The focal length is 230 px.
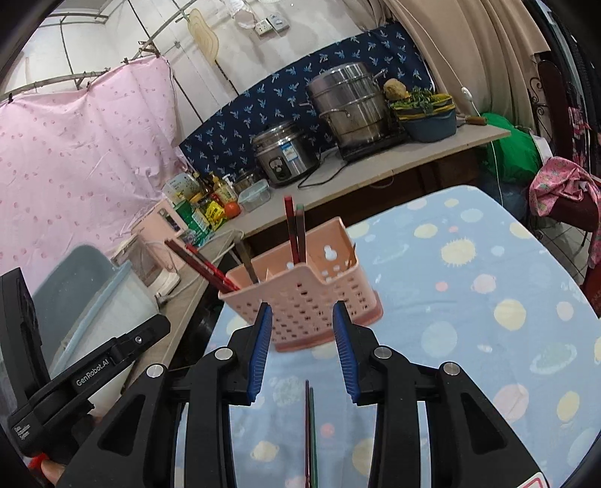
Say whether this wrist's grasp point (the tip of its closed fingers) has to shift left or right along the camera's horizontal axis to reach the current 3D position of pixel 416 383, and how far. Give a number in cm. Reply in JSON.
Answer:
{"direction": "right", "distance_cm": 3.8}

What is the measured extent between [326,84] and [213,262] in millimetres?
720

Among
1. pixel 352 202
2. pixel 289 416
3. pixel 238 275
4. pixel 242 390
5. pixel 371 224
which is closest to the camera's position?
pixel 242 390

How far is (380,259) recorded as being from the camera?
0.41 metres

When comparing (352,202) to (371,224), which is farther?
(352,202)

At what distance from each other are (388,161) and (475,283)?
548 millimetres

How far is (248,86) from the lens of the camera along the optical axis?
1045 millimetres

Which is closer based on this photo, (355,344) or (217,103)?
(355,344)

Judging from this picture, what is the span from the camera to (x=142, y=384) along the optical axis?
0.05 metres

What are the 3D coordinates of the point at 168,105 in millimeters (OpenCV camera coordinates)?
(-795, -876, 1010)

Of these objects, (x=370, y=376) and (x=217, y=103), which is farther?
(x=217, y=103)

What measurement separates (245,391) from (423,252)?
37.7 centimetres

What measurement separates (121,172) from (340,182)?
941 mm

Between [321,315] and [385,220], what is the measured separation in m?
0.29

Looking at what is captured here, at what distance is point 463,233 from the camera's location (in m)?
0.34

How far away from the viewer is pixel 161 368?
63 mm

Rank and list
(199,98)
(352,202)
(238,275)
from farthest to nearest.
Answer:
1. (199,98)
2. (352,202)
3. (238,275)

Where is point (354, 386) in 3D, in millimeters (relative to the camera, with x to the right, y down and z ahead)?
(18, 45, 67)

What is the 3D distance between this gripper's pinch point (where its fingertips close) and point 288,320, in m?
0.19

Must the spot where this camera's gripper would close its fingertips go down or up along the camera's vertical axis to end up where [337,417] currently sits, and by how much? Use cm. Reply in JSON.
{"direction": "down", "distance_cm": 16.2}

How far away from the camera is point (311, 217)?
2.726 feet

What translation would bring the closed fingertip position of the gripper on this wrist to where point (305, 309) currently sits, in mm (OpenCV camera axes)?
(3, 37, 165)

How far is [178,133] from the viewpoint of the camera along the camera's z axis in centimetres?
115.9

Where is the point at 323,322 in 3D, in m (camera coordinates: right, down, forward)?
(0.029, 0.096, 0.309)

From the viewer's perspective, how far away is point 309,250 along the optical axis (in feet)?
1.04

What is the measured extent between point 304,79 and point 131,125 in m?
0.92

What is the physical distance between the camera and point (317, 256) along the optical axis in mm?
322
